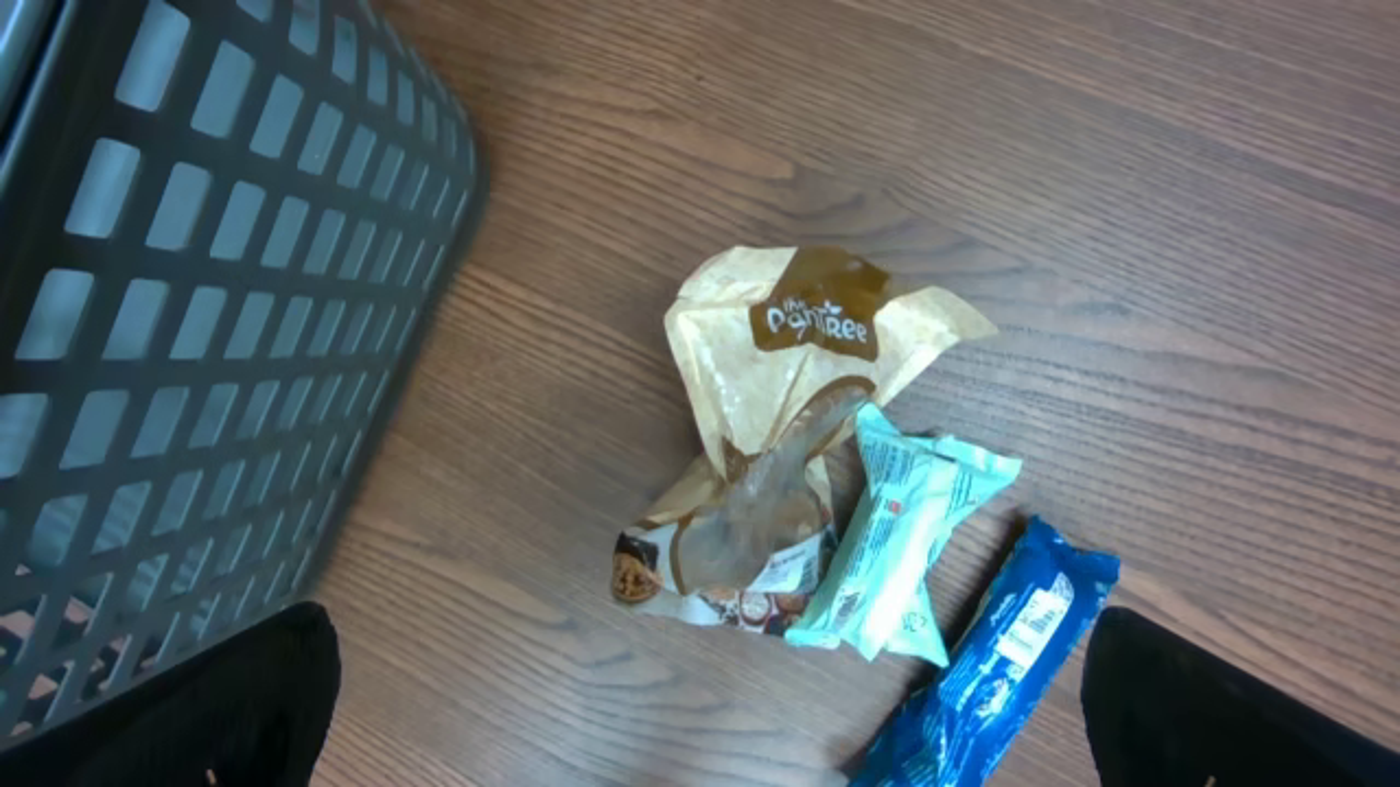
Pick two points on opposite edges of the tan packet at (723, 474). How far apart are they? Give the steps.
True size ≈ 18.8 cm
Edge pixels: (633, 607), (869, 263)
Size in pixels = √((869 - 633)² + (607 - 263)²) = 417 px
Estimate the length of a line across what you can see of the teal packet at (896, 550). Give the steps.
True size ≈ 11.1 cm
Edge pixels: (859, 650), (940, 437)
Size in pixels = √((940 - 859)² + (650 - 437)²) = 228 px
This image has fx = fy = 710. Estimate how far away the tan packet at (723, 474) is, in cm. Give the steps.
Depth = focal length × true size / size in pixels = 710 × 18.8 / 417 = 32.0 cm
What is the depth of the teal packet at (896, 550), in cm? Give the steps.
Depth = focal length × true size / size in pixels = 710 × 11.1 / 228 = 34.6 cm
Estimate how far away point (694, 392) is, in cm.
30.9
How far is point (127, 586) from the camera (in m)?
0.253
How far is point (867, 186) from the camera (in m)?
0.377
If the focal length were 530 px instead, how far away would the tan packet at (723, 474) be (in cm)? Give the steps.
Depth = focal length × true size / size in pixels = 530 × 18.8 / 417 = 23.9 cm
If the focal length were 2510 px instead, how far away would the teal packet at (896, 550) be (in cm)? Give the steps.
Depth = focal length × true size / size in pixels = 2510 × 11.1 / 228 = 122.2 cm
